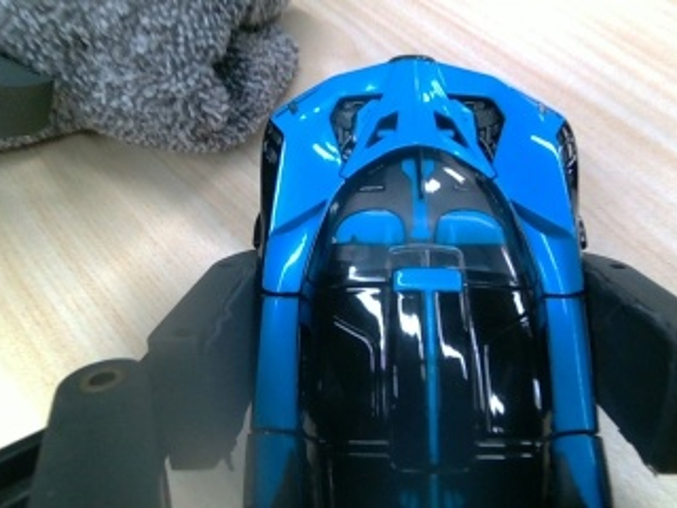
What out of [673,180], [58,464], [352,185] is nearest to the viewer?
[58,464]

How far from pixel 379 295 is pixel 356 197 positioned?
0.065 feet

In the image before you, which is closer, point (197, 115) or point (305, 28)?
point (197, 115)

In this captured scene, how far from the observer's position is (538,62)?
0.464ft

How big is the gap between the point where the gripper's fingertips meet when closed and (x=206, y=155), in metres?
0.075

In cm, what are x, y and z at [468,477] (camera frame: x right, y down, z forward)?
(1.8, 3.2, 6.3)

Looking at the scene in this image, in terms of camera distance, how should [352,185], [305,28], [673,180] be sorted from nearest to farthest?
[352,185] < [673,180] < [305,28]

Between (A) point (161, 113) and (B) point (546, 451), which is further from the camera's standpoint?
(A) point (161, 113)

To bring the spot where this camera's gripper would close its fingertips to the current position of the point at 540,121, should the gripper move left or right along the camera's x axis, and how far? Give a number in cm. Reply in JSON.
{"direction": "right", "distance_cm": 2.1}

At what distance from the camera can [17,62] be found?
119mm

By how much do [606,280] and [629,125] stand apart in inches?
3.14

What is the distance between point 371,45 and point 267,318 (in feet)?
0.369

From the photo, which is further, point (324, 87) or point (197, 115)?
point (197, 115)

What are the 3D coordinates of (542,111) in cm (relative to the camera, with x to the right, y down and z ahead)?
(4.0, -2.8, 8.6)

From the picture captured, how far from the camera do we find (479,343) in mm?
68

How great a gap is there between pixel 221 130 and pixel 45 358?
0.249 feet

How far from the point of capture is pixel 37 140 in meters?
0.154

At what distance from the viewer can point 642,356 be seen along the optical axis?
0.064 m

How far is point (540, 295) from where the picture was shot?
0.073 meters

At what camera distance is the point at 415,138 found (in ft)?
0.274

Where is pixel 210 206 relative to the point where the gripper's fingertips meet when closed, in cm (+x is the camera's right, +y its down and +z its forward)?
(-5.4, -2.0, 2.5)

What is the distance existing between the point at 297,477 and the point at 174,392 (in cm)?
2.2

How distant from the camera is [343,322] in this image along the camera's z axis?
0.236ft

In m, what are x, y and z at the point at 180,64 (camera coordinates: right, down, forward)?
(-0.039, -0.048, 0.118)

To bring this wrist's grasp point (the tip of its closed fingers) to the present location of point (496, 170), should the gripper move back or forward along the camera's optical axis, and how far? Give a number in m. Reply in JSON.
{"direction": "back", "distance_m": 0.030}

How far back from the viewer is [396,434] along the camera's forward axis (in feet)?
0.215

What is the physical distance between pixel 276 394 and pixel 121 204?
94mm
